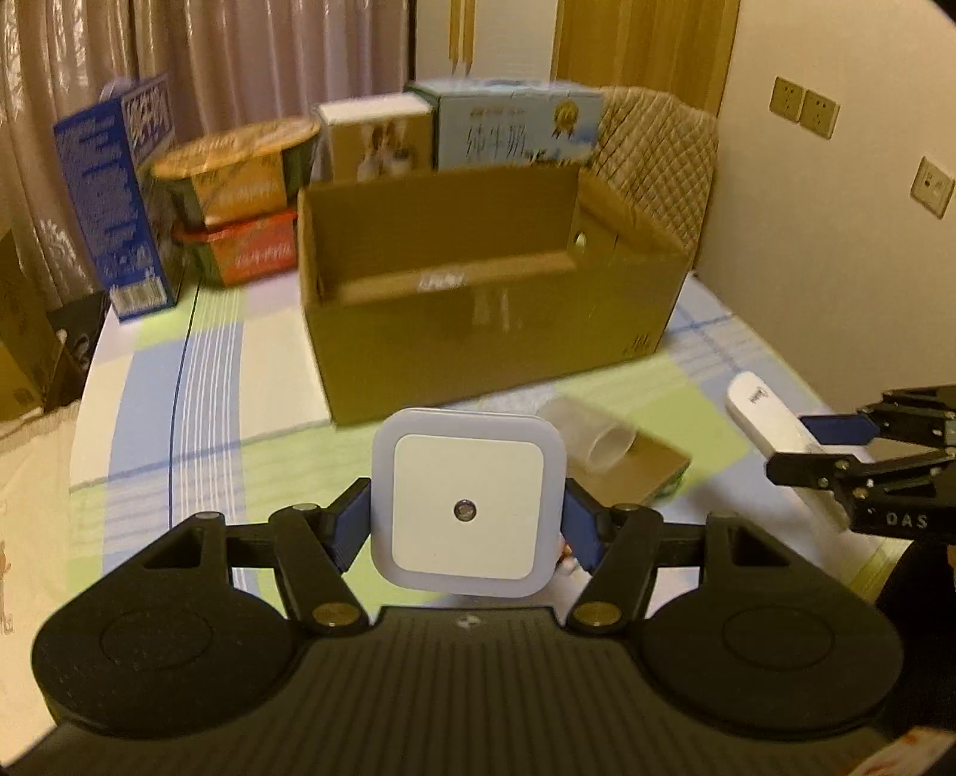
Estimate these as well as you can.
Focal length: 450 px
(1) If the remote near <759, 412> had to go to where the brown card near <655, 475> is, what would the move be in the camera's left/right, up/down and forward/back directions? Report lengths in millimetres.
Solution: left 24; down 53; forward 95
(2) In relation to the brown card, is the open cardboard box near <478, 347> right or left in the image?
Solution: left
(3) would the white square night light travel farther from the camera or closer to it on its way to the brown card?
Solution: farther
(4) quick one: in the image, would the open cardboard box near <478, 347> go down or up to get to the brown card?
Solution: down
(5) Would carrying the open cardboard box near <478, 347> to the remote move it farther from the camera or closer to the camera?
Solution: closer
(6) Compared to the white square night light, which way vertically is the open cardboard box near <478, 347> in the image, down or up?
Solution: up
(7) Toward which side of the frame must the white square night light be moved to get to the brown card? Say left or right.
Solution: right
